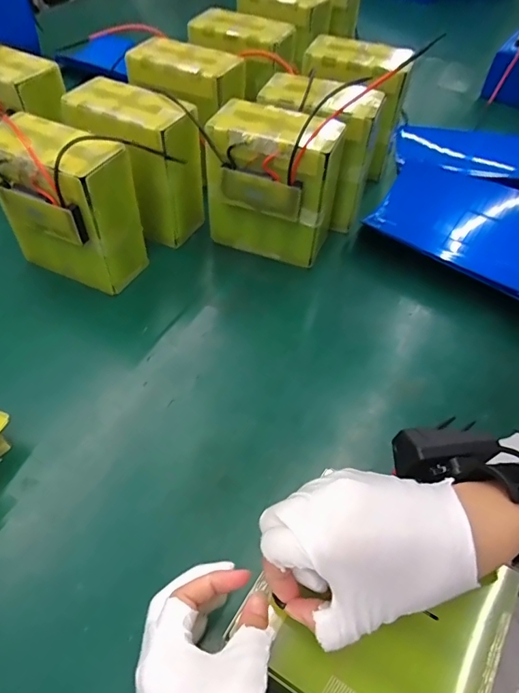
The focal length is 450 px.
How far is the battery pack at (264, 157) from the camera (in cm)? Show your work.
Endpoints: (273, 105), (273, 260)
Real size ≈ 18.6 cm
Size in the image = 260 - 105 = 155 px
Depth = focal length * real size / size in the image = 450 * 18.6 / 155 = 54.0 cm
